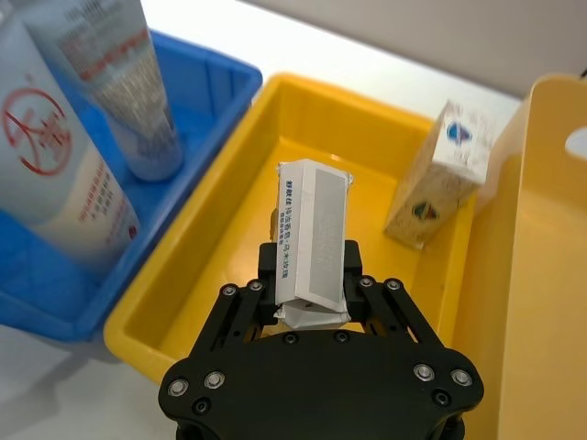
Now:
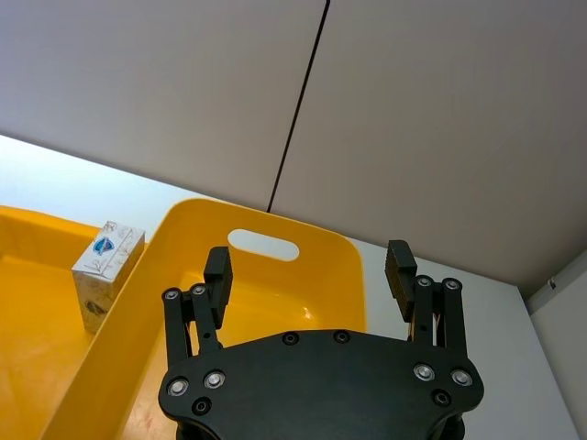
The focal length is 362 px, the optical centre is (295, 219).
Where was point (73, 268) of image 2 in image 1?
[434, 159]
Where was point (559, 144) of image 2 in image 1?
out of view
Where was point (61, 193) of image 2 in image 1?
[319, 72]
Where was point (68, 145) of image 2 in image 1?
[313, 14]
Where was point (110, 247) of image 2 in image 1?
[467, 136]
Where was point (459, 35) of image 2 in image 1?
out of view
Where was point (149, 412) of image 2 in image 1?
hidden
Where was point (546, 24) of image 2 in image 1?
out of view
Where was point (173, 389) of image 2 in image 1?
on the gripper
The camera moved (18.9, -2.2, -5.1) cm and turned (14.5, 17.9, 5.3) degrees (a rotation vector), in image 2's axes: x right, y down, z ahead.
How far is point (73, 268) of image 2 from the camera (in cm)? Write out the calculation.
Match in image 1: (434, 159)
Lens distortion: small
With the camera's turn undone = (434, 159) rotated by (-14.5, -17.9, -5.3) degrees = (312, 246)
Shift in x = 312 - 73 = 239 px
Pixels from centre = 312 - 295 = 17 px
Depth = (focal length · move right - pixels from centre · move ahead) / shift = (362 · 18.9 - 17 · (-5.1)) / 239 = (6841.8 - (-86.7)) / 239 = 6928.5 / 239 = 29.0 cm
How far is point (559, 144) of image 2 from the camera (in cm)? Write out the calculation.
Match in image 1: out of view, so can't triangulate
Depth ≈ 39.2 cm
